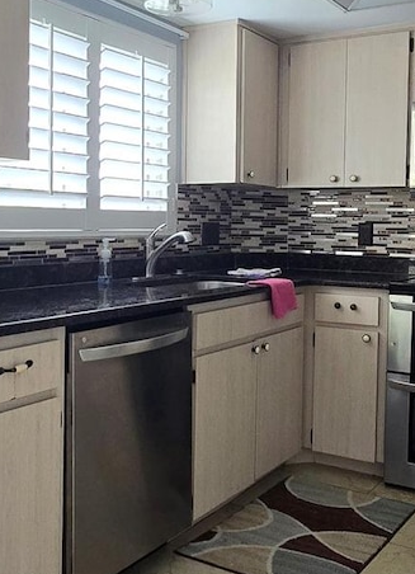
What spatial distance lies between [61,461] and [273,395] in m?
1.33

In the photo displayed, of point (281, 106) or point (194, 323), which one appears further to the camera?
point (281, 106)

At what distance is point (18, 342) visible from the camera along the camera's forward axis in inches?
74.1

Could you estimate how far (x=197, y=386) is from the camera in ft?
8.60

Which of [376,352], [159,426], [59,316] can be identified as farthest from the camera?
[376,352]

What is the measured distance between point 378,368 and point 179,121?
1523 mm

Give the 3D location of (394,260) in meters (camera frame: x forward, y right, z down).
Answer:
(3.75, 0.96, -0.14)

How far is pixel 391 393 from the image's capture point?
3.23m

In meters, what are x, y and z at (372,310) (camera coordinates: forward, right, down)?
(3.29, 0.75, 0.10)

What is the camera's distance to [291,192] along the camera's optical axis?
4.05 metres

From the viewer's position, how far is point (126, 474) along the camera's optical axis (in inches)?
89.7

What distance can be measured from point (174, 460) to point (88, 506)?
0.43 meters

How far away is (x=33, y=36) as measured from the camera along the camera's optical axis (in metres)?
2.69

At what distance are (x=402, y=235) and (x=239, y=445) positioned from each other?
1489 millimetres

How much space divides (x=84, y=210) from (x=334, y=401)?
1459mm

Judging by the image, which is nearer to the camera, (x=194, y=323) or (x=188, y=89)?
(x=194, y=323)

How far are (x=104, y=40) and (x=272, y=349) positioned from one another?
1.51 m

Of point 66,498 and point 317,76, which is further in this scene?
point 317,76

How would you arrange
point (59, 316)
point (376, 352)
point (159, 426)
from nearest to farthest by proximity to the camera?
point (59, 316) → point (159, 426) → point (376, 352)

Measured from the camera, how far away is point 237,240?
413 cm

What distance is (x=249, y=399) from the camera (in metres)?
2.99

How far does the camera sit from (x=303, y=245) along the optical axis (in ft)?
13.2

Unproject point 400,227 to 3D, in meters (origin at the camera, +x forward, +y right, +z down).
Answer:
(3.74, 1.00, -0.31)
